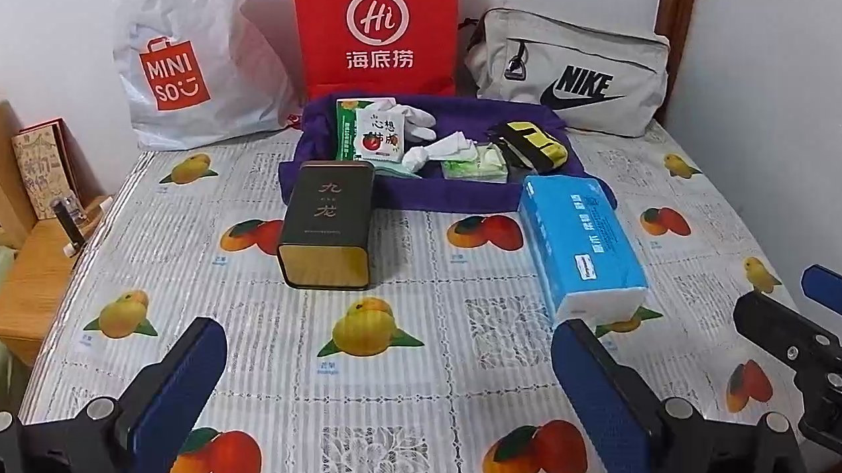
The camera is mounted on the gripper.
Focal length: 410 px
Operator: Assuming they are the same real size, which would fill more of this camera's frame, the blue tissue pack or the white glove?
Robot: the blue tissue pack
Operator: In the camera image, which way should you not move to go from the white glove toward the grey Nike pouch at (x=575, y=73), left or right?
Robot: left
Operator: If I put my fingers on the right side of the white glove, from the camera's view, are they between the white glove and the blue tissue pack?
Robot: yes
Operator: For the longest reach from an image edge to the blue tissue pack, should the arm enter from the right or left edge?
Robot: left
